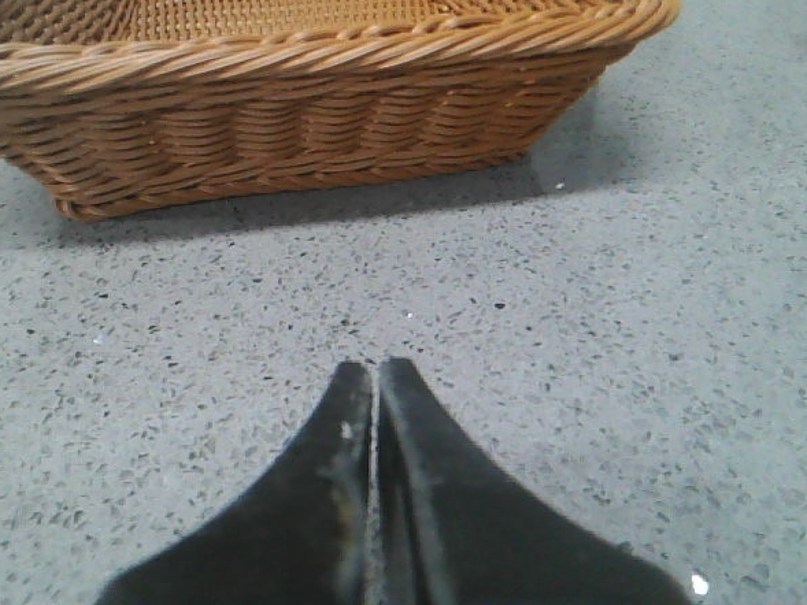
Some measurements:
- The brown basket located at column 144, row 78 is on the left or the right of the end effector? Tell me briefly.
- My answer: left.
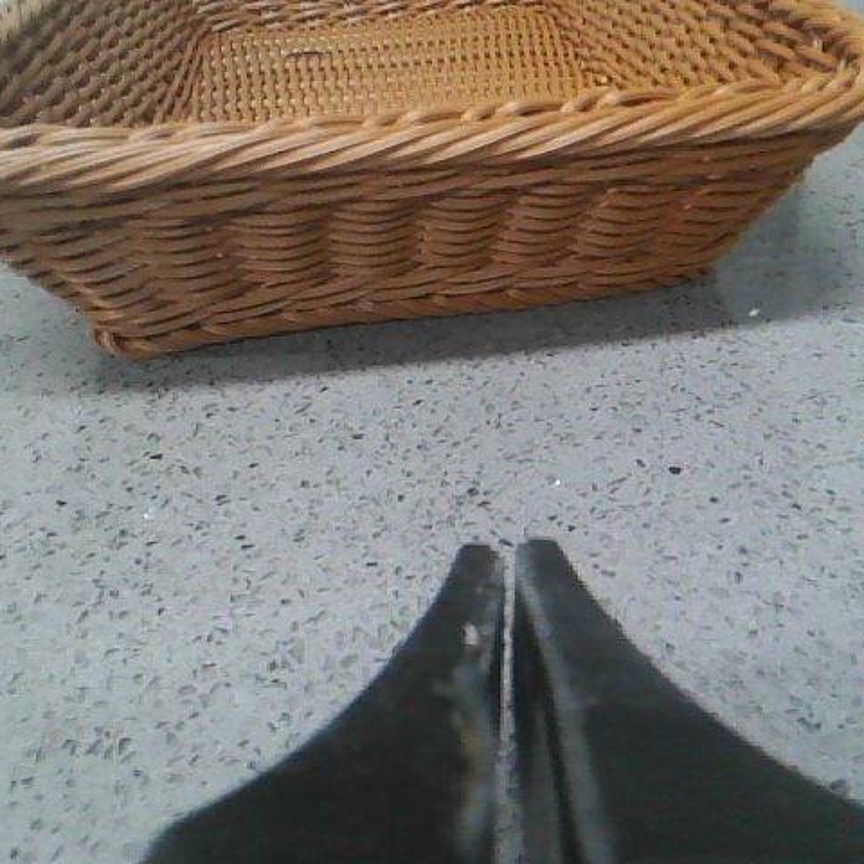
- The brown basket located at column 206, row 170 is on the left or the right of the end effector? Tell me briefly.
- My answer: left.
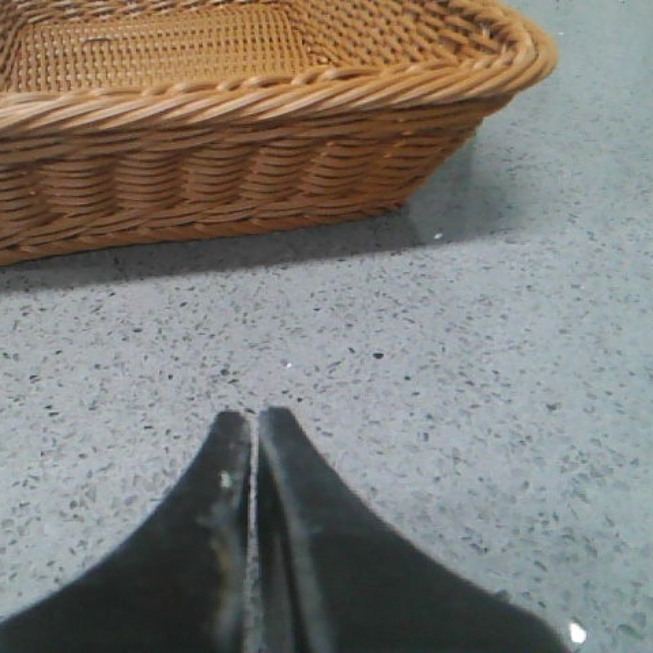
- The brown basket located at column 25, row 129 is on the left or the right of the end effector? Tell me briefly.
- My answer: left.
